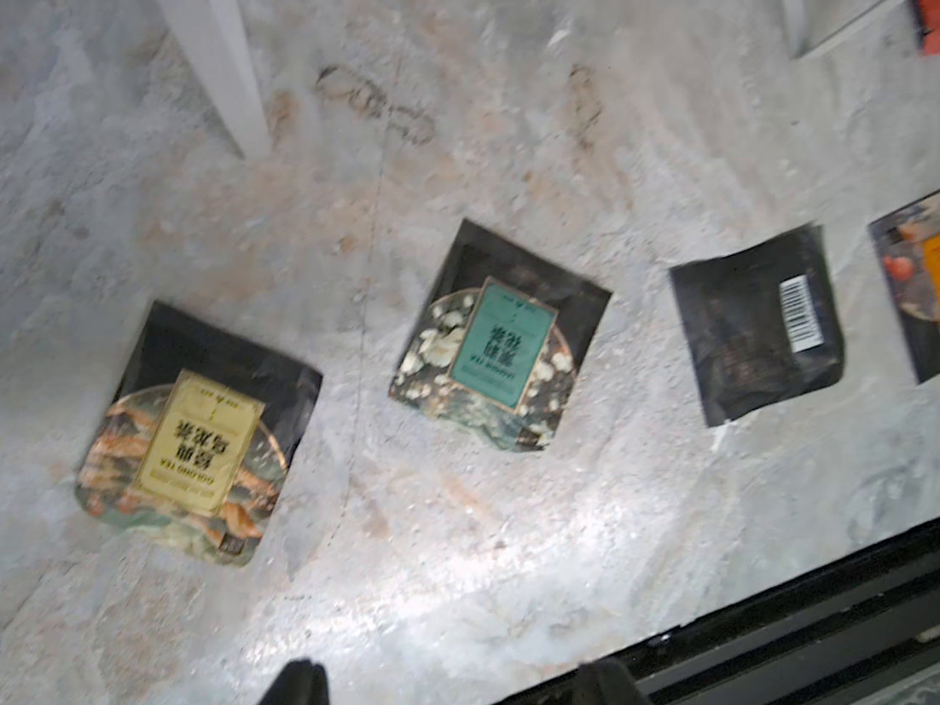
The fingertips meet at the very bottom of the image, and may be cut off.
The gripper's remaining advance to be level with the yellow tea bag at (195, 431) is 149 millimeters.
The yellow tea bag is positioned to the gripper's left.
